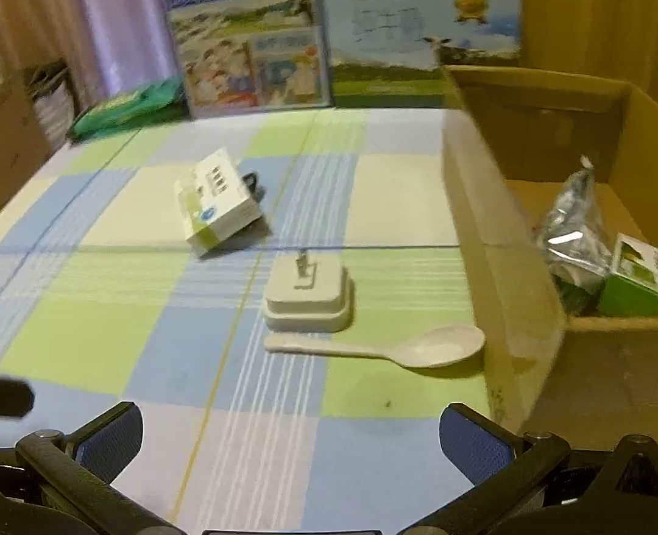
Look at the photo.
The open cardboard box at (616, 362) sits 0.163 metres from the camera.
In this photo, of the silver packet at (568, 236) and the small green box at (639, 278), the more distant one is the silver packet.
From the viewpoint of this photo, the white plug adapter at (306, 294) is 0.329 metres away.
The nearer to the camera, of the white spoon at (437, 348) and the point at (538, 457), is the point at (538, 457).
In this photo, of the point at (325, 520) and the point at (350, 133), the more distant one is the point at (350, 133).
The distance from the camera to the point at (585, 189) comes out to 0.325 metres.
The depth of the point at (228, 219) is 0.404 metres.
